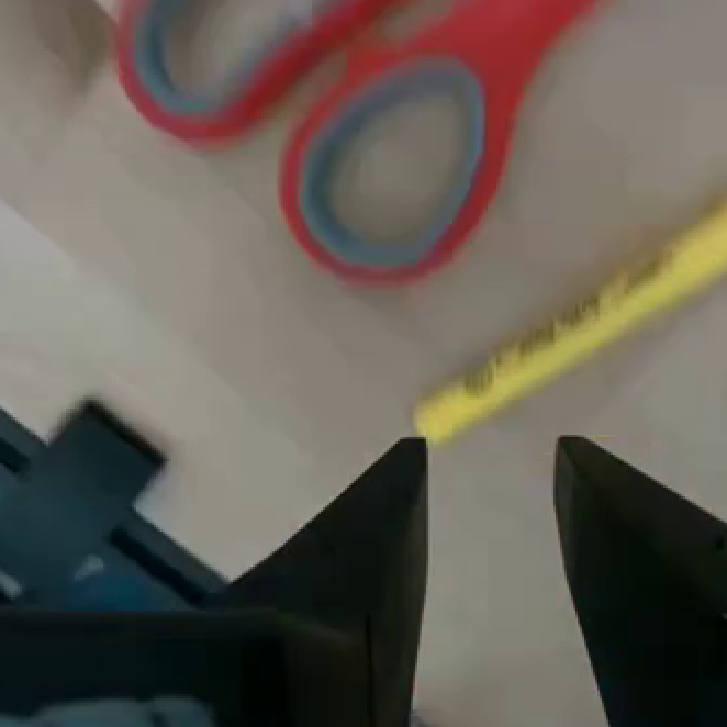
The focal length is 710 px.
### Would 3 cm of travel straight ahead put the fingertips short of the red scissors at x=354, y=75? (yes/no)
yes

### right or left: which way should the red scissors at x=354, y=75 be moved, in this photo, to come into line with the gripper?
right

